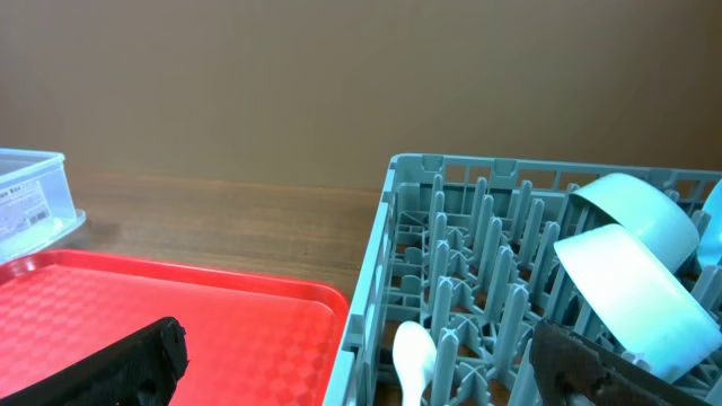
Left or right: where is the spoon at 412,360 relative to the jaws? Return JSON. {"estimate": "right"}
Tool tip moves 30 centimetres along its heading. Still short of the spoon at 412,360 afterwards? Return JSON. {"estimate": false}
